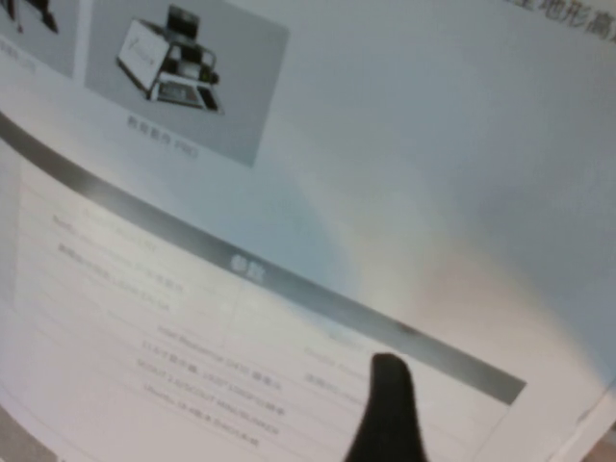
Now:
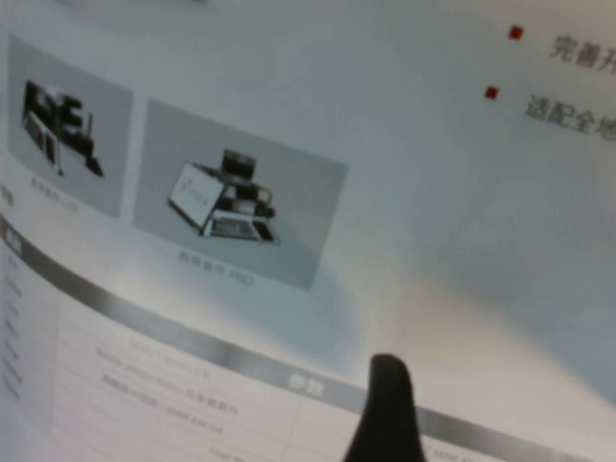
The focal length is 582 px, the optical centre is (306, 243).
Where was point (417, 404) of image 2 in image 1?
[351, 294]
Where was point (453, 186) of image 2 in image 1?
[397, 62]
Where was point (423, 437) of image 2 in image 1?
[356, 329]
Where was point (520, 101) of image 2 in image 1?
out of view
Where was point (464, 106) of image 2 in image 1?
out of view
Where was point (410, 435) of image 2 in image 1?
on the gripper
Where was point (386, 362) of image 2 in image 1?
on the gripper
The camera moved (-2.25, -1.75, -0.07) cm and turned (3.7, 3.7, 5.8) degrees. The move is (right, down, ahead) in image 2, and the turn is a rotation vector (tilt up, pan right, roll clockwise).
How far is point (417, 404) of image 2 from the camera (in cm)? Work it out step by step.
Same point in image 1: (351, 294)
Lens distortion: small
Corrected for the turn = (351, 294) rotated by (-3.7, -3.7, -5.8) degrees = (320, 329)
Shift in x = 320 - 417 = -97 px
Pixels from centre = 320 - 306 = 14 px
Depth = (focal length × move right - pixels from centre × move ahead) / shift = (582 × (-2.25) - 14 × (-0.07)) / (-97) = (-1309.5 - (-0.98)) / (-97) = -1308.52 / (-97) = 13.5 cm
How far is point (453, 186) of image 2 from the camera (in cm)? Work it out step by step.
Same point in image 1: (397, 62)
Lens distortion: small
Corrected for the turn = (397, 62) rotated by (-3.7, -3.7, -5.8) degrees = (341, 97)
Shift in x = 341 - 453 = -112 px
Pixels from centre = 341 - 306 = 35 px
Depth = (focal length × move right - pixels from centre × move ahead) / shift = (582 × (-2.25) - 35 × (-0.07)) / (-112) = (-1309.5 - (-2.45)) / (-112) = -1307.05 / (-112) = 11.7 cm
